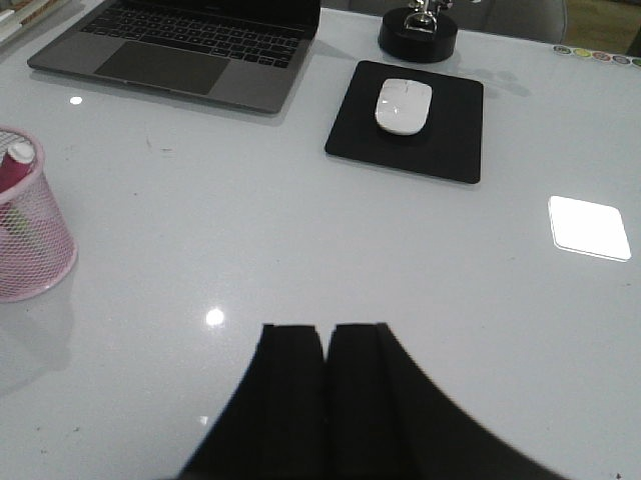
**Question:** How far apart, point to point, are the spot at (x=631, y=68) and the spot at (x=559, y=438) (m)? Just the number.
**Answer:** 0.590

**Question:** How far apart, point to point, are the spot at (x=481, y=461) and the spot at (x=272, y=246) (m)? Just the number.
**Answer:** 0.363

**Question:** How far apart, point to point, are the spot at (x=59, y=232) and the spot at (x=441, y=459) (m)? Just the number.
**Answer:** 0.370

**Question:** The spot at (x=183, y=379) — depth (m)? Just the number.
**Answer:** 0.337

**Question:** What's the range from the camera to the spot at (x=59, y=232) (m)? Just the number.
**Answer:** 0.372

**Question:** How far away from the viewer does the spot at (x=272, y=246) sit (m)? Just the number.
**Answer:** 0.425

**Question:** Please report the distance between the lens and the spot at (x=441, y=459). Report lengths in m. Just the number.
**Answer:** 0.068

